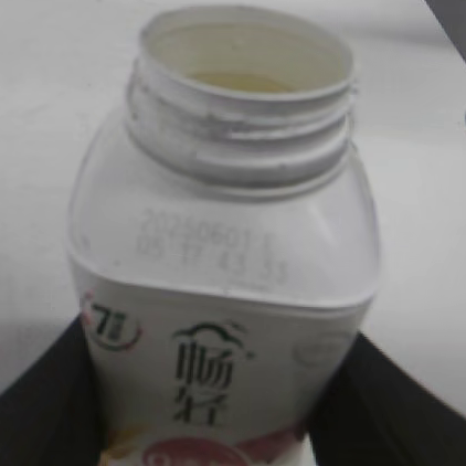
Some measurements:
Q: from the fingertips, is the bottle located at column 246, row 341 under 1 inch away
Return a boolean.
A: False
